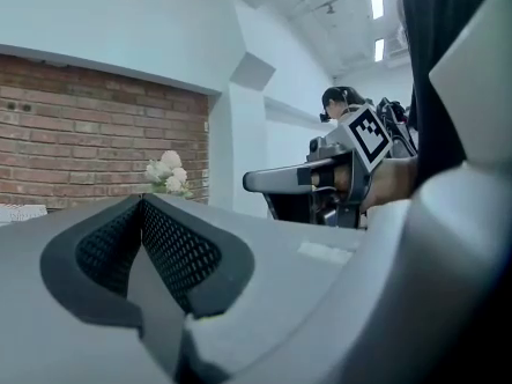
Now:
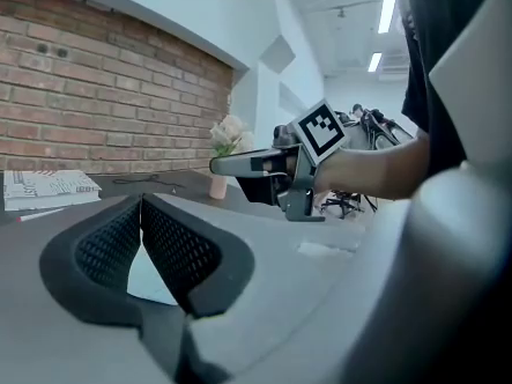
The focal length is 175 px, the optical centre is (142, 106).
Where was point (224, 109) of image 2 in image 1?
[201, 137]
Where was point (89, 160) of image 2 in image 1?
[55, 196]
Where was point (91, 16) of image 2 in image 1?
[50, 73]
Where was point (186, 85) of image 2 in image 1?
[150, 120]
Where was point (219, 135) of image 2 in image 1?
[149, 174]
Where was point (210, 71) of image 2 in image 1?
[178, 102]
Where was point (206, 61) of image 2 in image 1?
[172, 94]
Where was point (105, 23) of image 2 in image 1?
[63, 77]
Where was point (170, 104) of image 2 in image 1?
[133, 141]
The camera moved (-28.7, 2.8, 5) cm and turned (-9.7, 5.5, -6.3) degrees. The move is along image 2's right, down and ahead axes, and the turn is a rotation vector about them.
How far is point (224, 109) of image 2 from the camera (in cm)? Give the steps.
Match in image 1: (201, 137)
Lens distortion: too large to triangulate
Depth ≈ 112.4 cm
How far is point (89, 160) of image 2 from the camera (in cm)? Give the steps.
Match in image 1: (55, 196)
Lens distortion: too large to triangulate
Depth ≈ 65.6 cm
